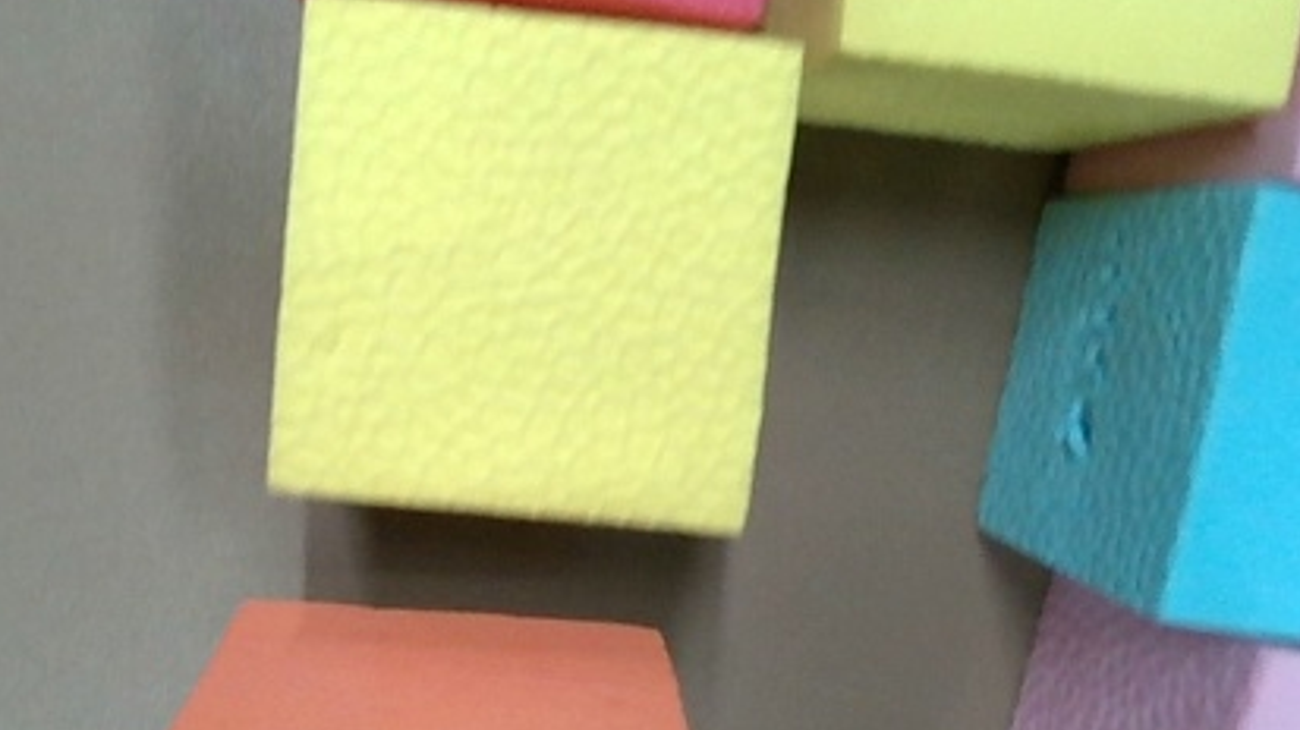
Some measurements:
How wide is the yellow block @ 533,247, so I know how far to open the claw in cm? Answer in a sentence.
It measures about 5.8 cm.
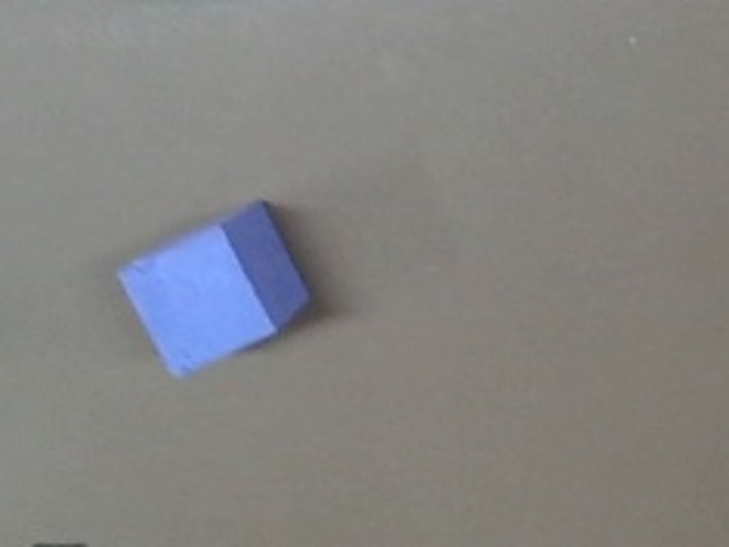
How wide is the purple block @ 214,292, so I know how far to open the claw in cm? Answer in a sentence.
It measures about 7.7 cm.
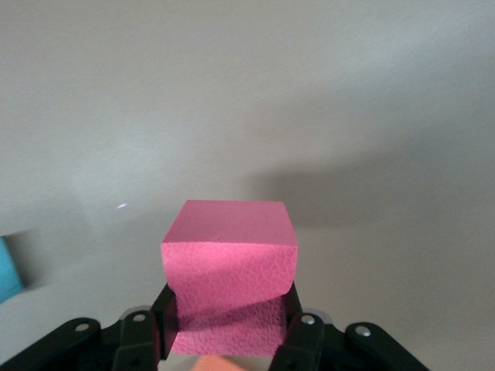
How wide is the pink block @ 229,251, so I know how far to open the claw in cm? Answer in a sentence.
It measures about 5.5 cm.
